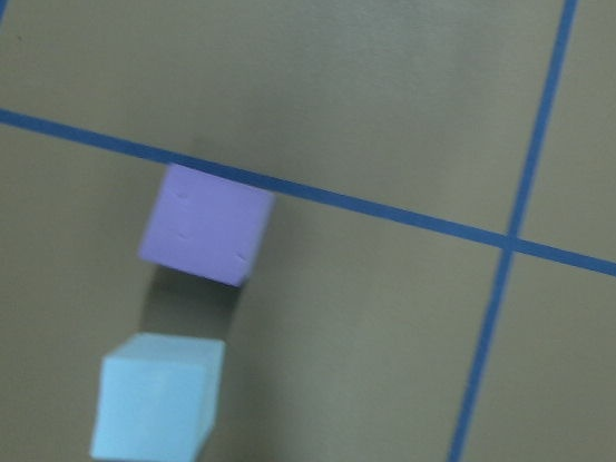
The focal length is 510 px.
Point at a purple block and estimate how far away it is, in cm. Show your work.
Position in the image: (208, 219)
Edges: (152, 209), (259, 241)
Apparent size = √((259 − 152)² + (241 − 209)²) = 112 px
Actual size ≈ 6.7 cm
Distance = focal length × actual size / apparent size = 510 × 6.7 / 112 = 30.5 cm
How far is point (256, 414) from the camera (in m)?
0.377
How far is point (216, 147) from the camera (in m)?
0.378
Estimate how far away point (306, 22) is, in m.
0.384
